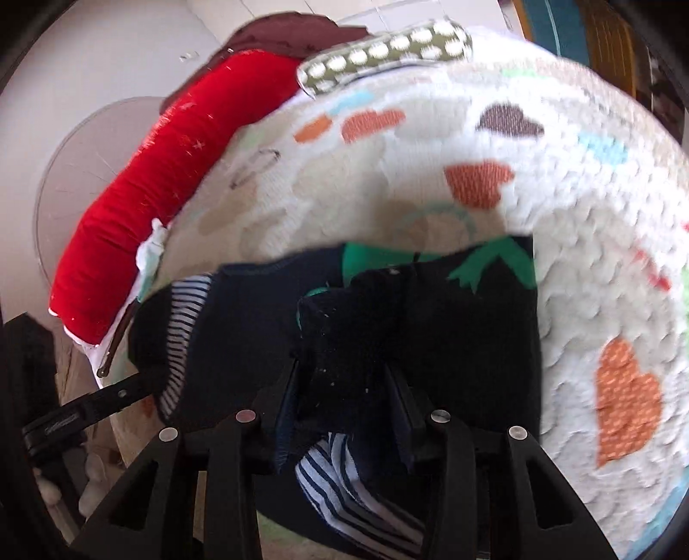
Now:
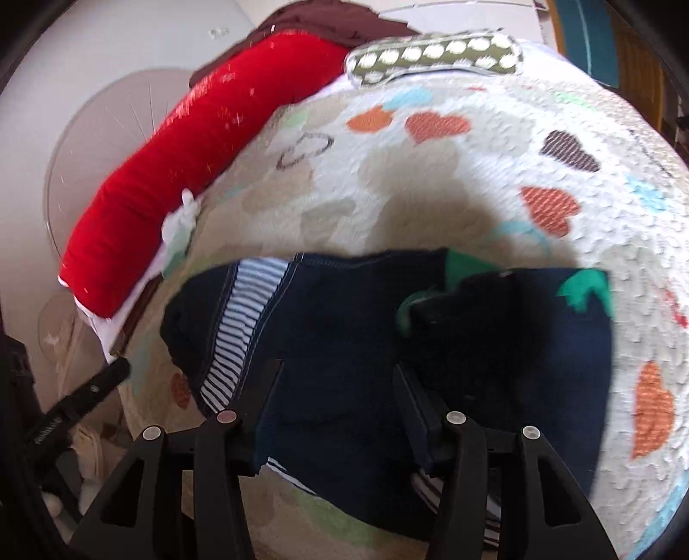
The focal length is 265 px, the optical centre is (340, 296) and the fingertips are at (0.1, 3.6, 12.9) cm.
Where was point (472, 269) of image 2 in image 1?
[372, 260]
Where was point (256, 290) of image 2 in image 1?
[189, 306]
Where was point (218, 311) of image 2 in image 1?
[164, 329]
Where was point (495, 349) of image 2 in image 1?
[390, 338]
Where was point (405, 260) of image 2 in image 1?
[308, 260]
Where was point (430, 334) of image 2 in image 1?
[323, 329]
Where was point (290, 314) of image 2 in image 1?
[213, 324]
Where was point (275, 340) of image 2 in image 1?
[202, 348]
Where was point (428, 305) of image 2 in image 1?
[314, 300]
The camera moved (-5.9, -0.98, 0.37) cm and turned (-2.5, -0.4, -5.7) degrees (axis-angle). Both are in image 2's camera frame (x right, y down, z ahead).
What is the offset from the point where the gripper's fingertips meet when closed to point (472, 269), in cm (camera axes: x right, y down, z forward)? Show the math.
Same point in image 1: (372, 260)
Lens distortion: too large to triangulate
Estimated depth: about 14.5 cm
Right of the camera: about 8.0 cm
Down from the camera: about -1.6 cm
Offset = (right, down, depth) - fingertips = (8.0, -1.6, 14.5) - (0.1, 3.6, 12.9) = (7.9, -5.2, 1.6) cm
Between the fingers? no
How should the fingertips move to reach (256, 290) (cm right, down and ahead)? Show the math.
Same point in image 1: (189, 306)
Lens distortion: too large to triangulate
Estimated depth: about 18.8 cm
Right of the camera = (x - centre x) * depth / focal length = (256 - 340) * 18.8 / 265 = -6.0 cm
Down from the camera = (y - centre y) * depth / focal length = (290 - 296) * 18.8 / 265 = -0.4 cm
Offset = (right, down, depth) - fingertips = (-6.0, -0.4, 18.8) - (0.1, 3.6, 12.9) = (-6.1, -4.0, 5.9) cm
Between the fingers? no
